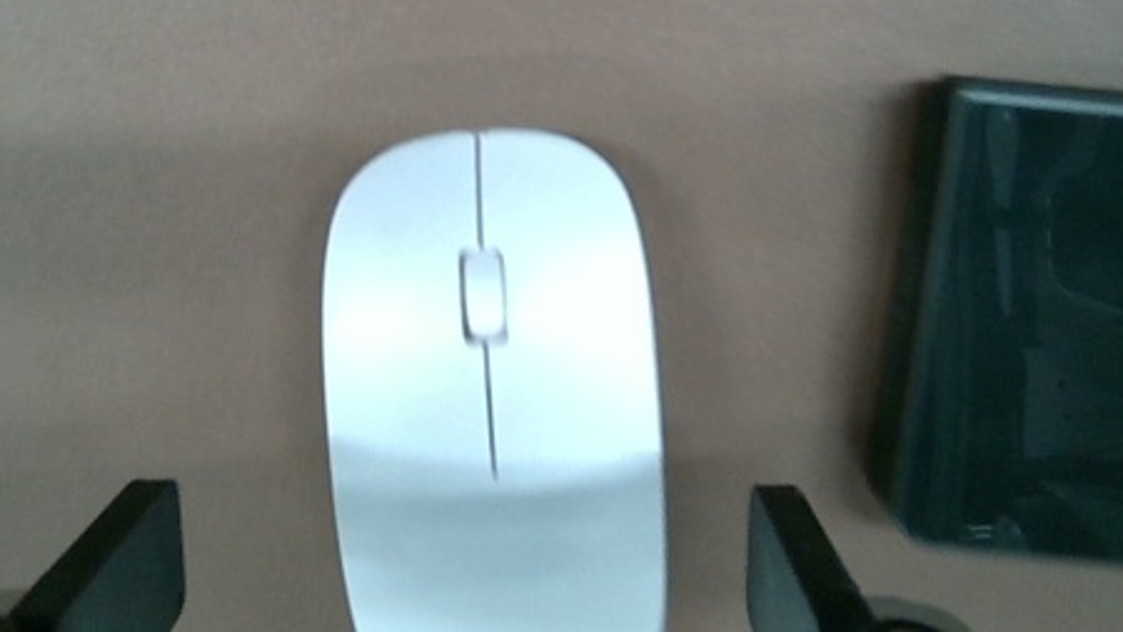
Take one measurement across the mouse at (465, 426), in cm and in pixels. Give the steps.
Physical size ≈ 5.5 cm
Opposite edges: (327, 436), (660, 414)
Size in pixels = √((660 − 327)² + (436 − 414)²) = 334 px
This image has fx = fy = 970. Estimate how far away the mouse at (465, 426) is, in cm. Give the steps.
Depth = focal length × physical size / size in pixels = 970 × 5.5 / 334 = 16.0 cm
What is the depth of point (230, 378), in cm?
18.3
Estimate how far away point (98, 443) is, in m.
0.186
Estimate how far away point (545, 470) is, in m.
0.158
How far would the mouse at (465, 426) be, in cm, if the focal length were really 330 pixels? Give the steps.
Depth = focal length × physical size / size in pixels = 330 × 5.5 / 334 = 5.4 cm
